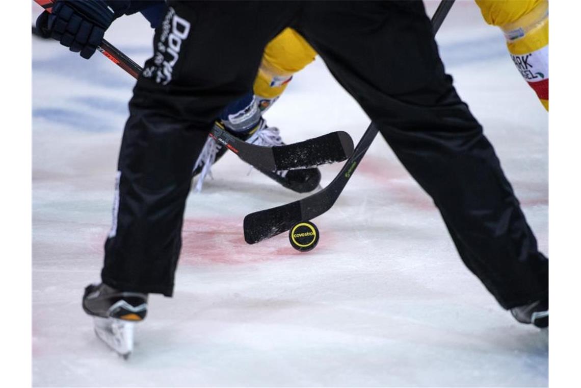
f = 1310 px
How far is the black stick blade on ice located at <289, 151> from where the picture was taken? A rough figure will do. 3.5 m
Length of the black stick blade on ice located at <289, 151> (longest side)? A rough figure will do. 0.4 m
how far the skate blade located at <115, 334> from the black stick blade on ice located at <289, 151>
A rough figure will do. 1.0 m
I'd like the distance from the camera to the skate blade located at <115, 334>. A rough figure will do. 2.7 m
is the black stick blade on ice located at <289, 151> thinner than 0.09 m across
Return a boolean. true
